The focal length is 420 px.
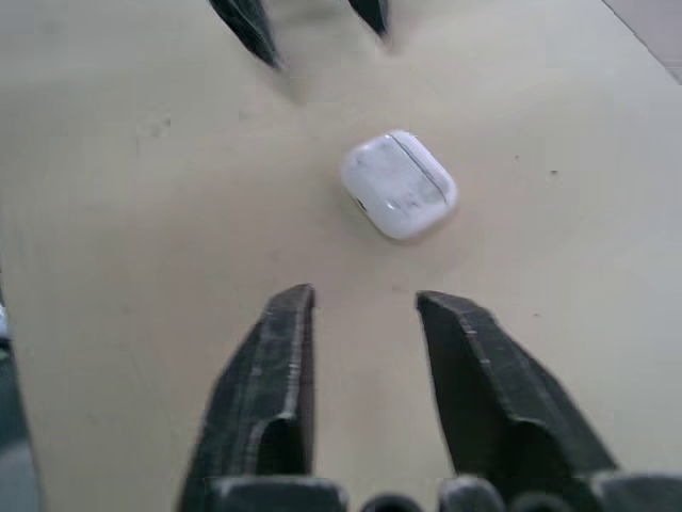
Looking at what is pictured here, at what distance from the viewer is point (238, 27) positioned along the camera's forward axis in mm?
185

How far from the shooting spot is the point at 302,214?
19.3 cm

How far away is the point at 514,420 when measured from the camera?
59 millimetres

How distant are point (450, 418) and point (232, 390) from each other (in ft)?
0.13

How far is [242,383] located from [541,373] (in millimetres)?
47

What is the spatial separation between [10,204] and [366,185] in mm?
159

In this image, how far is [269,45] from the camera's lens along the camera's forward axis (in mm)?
187

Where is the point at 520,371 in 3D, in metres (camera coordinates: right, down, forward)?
(0.028, 0.018, 0.065)

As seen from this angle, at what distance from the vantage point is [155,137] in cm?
20.4

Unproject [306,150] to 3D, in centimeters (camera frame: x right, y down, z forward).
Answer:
(-1.8, -5.3, 20.8)

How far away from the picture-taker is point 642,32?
26.5 cm

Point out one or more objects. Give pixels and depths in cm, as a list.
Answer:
- case (399, 185): 19.9 cm

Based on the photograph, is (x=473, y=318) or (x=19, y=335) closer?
(x=473, y=318)

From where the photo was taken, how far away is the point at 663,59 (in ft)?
0.85

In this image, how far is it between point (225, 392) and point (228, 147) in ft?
0.54

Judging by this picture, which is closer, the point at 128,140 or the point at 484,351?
the point at 484,351

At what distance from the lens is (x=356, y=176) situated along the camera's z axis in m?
0.20

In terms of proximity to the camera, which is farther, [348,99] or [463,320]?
[348,99]
